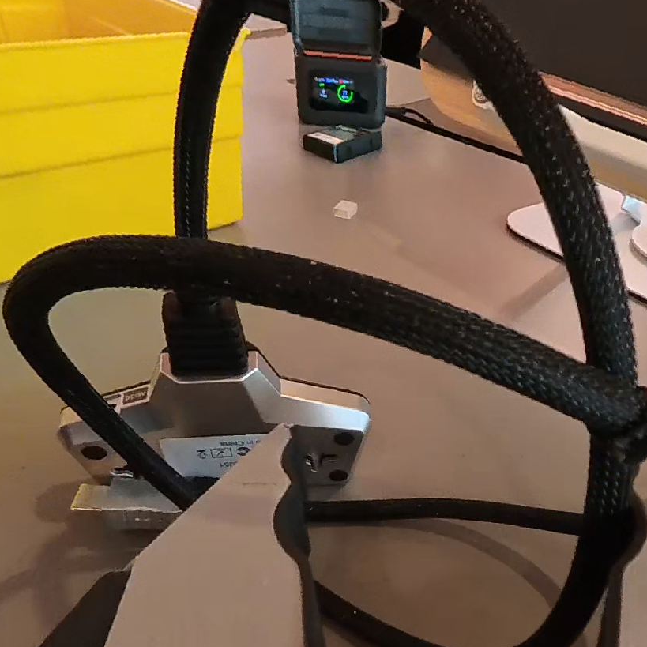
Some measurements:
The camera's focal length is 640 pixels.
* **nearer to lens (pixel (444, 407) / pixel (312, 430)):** Pixel (312, 430)
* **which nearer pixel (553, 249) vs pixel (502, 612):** Pixel (502, 612)
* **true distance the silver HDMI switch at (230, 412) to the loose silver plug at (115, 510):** 5.1 cm
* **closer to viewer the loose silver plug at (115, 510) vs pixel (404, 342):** Pixel (404, 342)
